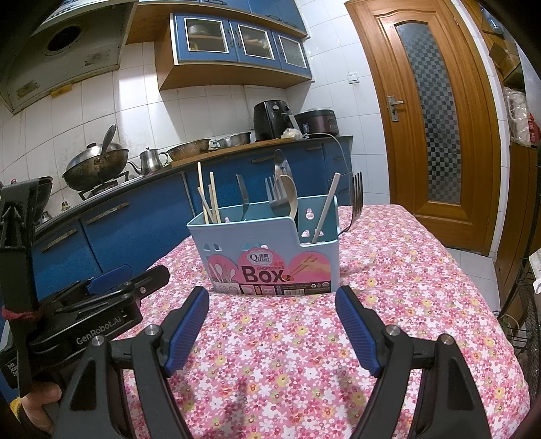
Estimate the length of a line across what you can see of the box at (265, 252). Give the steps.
True span ≈ 12.7 cm
Opposite edges: (260, 202), (270, 295)
Apparent span = √((270 - 260)² + (295 - 202)²) = 94 px
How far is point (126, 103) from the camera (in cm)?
76.2
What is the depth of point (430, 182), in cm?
105.8
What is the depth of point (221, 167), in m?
0.737
